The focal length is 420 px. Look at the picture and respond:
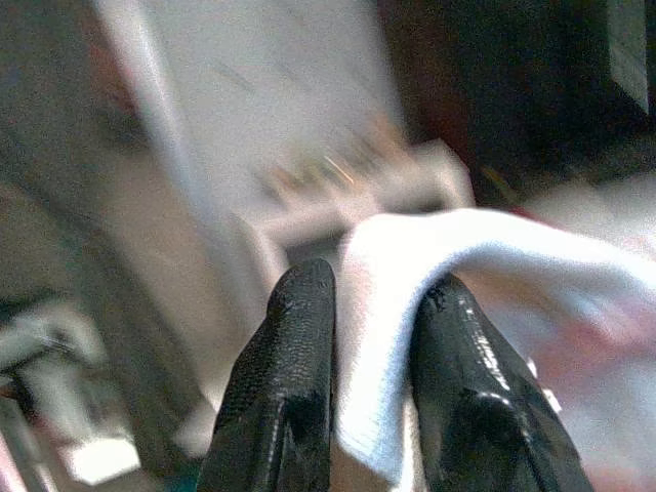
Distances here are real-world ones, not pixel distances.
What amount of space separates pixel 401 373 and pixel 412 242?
24 millimetres

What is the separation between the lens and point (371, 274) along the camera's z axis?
77 millimetres

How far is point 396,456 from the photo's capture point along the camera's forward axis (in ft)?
0.218

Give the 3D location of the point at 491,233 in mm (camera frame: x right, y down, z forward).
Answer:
(32, -3, 81)

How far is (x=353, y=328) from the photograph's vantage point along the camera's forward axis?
7.3 centimetres

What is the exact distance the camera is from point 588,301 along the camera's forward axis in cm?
9.3

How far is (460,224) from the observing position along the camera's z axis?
80 mm

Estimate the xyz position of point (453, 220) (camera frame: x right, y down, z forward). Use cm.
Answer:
(2.4, -0.5, 8.1)

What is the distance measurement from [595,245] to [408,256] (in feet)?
0.145

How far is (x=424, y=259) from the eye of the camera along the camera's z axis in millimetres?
74

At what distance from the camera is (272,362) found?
62 mm

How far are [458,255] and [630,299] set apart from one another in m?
0.048

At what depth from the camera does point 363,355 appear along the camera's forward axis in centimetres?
6.9

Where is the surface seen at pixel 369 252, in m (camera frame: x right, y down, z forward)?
(0.008, 0.001, 0.082)

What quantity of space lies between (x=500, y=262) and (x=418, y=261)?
0.020 metres

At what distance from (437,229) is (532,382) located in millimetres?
31

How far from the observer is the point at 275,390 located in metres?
0.058

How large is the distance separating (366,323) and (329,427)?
0.018m
